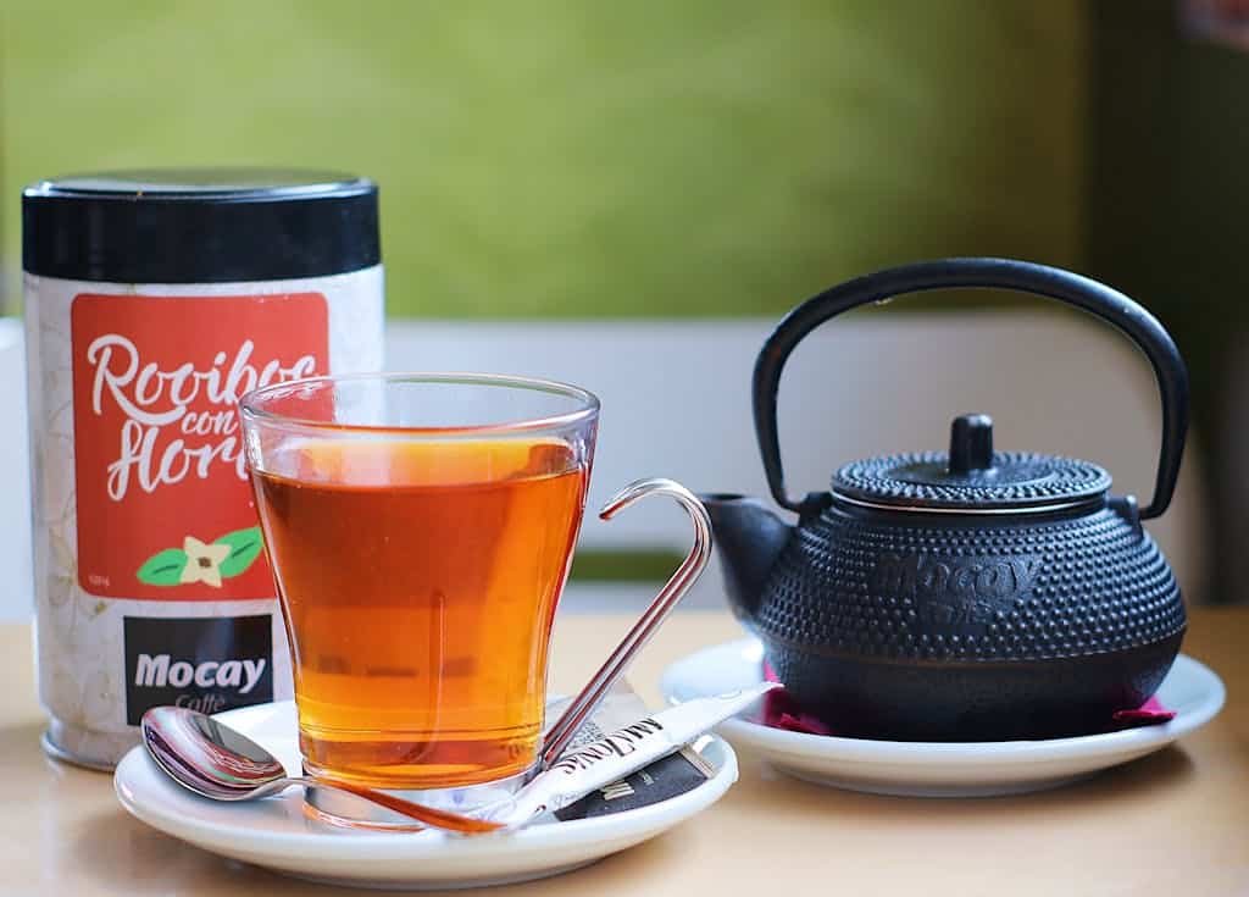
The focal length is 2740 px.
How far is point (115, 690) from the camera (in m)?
0.736
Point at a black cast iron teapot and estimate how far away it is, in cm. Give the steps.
Pixel: (959, 555)
Edge pixels: (727, 585), (1169, 503)
Size in pixels = sqrt((1169 - 727)^2 + (585 - 503)^2) = 450 px
True size: about 11.7 cm
Depth = focal length * true size / size in pixels = 2740 * 11.7 / 450 = 71.2 cm
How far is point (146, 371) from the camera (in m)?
0.725
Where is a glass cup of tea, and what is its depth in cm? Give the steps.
Pixel: (427, 569)
Edge pixels: (412, 377), (447, 804)
Size in pixels = sqrt((447 - 412)^2 + (804 - 377)^2) = 428 px
True size: about 10.3 cm
Depth = focal length * true size / size in pixels = 2740 * 10.3 / 428 = 65.9 cm
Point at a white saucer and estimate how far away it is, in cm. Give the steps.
Pixel: (939, 758)
Edge pixels: (665, 693), (1209, 719)
Size in pixels = sqrt((1209 - 665)^2 + (719 - 693)^2) = 545 px
True size: about 13.9 cm
Depth = focal length * true size / size in pixels = 2740 * 13.9 / 545 = 69.9 cm
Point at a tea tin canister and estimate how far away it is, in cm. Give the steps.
Pixel: (172, 424)
Edge pixels: (107, 763), (222, 169)
Size in pixels = sqrt((222 - 107)^2 + (763 - 169)^2) = 605 px
True size: about 16.1 cm
Depth = focal length * true size / size in pixels = 2740 * 16.1 / 605 = 72.9 cm
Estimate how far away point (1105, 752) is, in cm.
69.2
